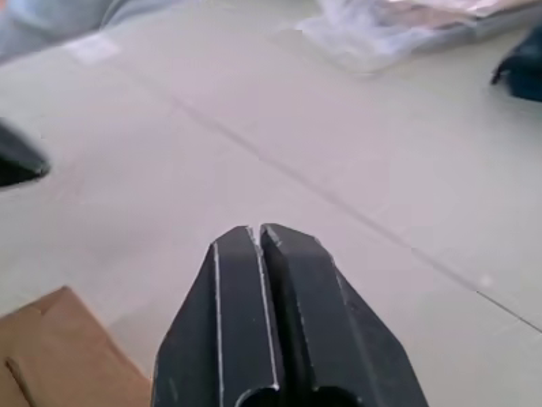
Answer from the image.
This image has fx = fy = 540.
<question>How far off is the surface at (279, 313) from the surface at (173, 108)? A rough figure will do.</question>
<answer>42 cm</answer>
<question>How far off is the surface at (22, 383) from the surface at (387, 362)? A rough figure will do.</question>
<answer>15 cm</answer>
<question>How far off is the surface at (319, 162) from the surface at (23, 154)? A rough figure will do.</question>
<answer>22 cm</answer>
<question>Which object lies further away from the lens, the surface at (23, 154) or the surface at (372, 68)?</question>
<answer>the surface at (372, 68)</answer>
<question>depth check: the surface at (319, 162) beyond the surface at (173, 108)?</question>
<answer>no</answer>
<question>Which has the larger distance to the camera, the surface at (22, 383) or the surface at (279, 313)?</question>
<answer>the surface at (22, 383)</answer>
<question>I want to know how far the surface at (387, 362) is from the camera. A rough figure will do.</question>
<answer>6 cm</answer>
